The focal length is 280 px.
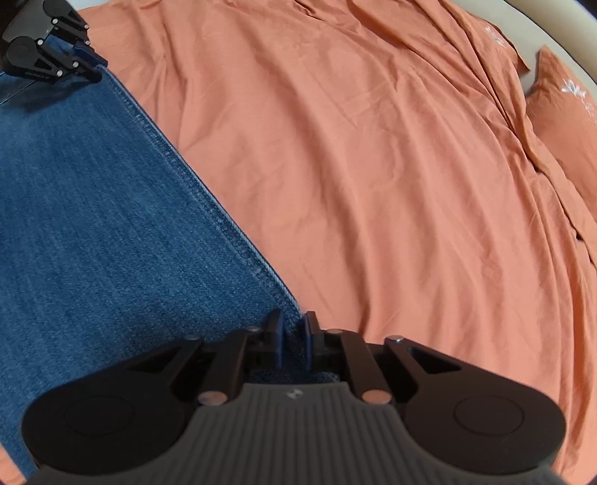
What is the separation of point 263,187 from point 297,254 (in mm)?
59

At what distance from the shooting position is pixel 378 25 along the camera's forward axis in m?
0.461

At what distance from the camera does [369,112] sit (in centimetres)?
29.0

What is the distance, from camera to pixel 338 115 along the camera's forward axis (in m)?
0.266

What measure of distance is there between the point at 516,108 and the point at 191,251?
67.5 cm

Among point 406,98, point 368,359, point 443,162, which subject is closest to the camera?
point 368,359

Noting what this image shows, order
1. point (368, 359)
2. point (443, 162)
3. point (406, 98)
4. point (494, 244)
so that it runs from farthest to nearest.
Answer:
point (406, 98) > point (443, 162) > point (494, 244) > point (368, 359)

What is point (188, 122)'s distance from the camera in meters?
0.218

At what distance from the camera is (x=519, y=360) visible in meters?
0.184

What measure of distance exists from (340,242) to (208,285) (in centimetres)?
9.8

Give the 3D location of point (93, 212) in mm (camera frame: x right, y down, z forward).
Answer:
(-129, -24, 140)

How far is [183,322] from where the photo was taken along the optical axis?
128mm

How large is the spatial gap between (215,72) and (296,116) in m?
0.123

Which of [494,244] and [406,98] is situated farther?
[406,98]

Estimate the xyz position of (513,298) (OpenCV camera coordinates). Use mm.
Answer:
(218, 49, 217)

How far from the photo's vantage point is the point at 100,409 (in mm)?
43

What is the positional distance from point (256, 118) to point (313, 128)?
2.17 inches

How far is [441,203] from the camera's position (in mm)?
243

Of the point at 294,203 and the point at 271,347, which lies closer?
the point at 271,347

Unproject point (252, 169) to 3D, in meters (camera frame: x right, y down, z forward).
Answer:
(-0.036, -0.063, 0.210)

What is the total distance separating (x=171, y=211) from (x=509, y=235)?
34.5 cm

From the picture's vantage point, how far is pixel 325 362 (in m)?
0.091

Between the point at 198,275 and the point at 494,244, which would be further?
the point at 494,244
